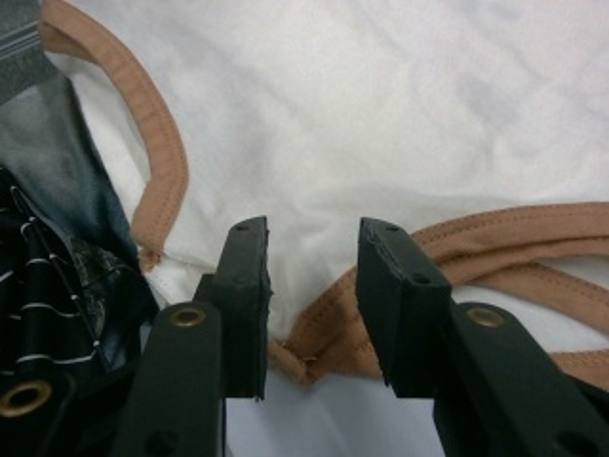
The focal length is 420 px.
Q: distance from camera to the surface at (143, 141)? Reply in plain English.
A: The surface at (143, 141) sits about 15.5 centimetres away.
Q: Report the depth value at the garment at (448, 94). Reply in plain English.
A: It's 16.2 centimetres away.
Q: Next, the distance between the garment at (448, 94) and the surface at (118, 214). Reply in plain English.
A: Straight line: 20.6 centimetres.
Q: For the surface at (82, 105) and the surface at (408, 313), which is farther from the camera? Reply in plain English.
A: The surface at (82, 105) is farther.
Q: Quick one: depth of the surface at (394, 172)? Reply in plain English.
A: The depth is 14.8 centimetres.
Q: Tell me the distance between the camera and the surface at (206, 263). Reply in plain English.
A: It's about 11.5 centimetres away.
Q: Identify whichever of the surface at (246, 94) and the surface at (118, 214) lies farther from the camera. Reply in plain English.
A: The surface at (118, 214) is farther.
